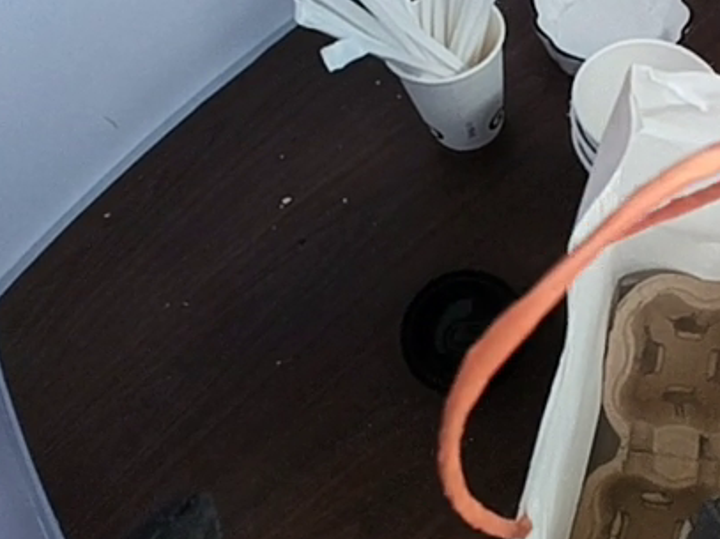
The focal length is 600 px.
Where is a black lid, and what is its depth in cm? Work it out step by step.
Pixel: (455, 308)
Opposite edges: (411, 370), (484, 272)
Size in the image = √((484 - 411)² + (370 - 272)²) = 122 px
True size ≈ 8.5 cm
Depth = focal length × true size / size in the image = 600 × 8.5 / 122 = 41.8 cm
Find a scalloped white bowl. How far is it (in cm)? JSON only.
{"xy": [597, 4], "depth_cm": 51.9}
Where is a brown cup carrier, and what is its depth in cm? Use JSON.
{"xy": [690, 371], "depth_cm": 35.2}
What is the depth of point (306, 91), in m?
0.553
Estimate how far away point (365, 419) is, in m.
0.412
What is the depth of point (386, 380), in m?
0.422
